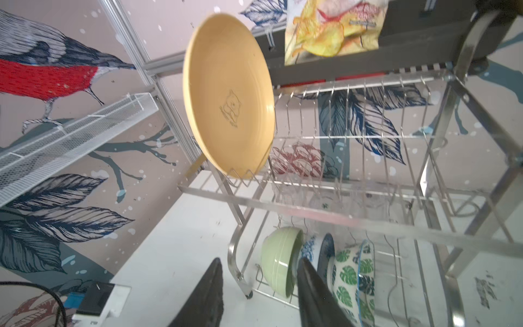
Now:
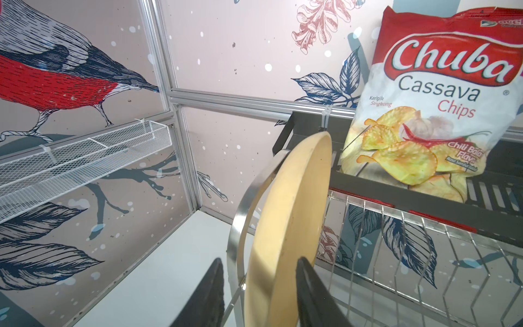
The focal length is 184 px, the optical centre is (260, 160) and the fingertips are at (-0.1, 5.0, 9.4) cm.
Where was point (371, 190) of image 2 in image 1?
[304, 72]
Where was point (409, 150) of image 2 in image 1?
[326, 30]
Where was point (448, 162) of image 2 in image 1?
[351, 25]
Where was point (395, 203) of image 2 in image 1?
[324, 77]
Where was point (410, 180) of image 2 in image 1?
[329, 52]
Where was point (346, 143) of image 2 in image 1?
[285, 47]
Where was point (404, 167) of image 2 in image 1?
[322, 43]
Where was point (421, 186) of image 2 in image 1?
[338, 54]
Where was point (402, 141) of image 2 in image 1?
[321, 25]
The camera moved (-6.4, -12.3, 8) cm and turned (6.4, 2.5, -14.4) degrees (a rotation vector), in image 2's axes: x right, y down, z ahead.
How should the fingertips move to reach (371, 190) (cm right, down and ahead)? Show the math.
Same point in image 1: (304, 72)
Lens distortion: small, but non-square pixels can throw off triangulation
Depth ≈ 25.5 cm
Right of the camera ≈ 15.3 cm
Down from the camera ≈ 3.8 cm
From the fingertips = (right, down, depth) - fingertips = (15.3, 3.8, 25.5) - (-0.1, 5.0, 9.4) = (15.4, -1.2, 16.1) cm
Between the fingers? no
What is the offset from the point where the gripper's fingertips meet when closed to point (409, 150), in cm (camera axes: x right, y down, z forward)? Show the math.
Same point in image 1: (326, 30)
Lens distortion: small, but non-square pixels can throw off triangulation
Depth ≈ 24.9 cm
Right of the camera = (x - centre x) · depth / focal length = (409 - 260) · 24.9 / 184 = 20.2 cm
Down from the camera = (y - centre y) · depth / focal length = (150 - 160) · 24.9 / 184 = -1.4 cm
From the fingertips = (right, down, depth) - fingertips = (20.2, -1.4, 24.9) - (-0.1, 5.0, 9.4) = (20.3, -6.4, 15.5) cm
Between the fingers? no
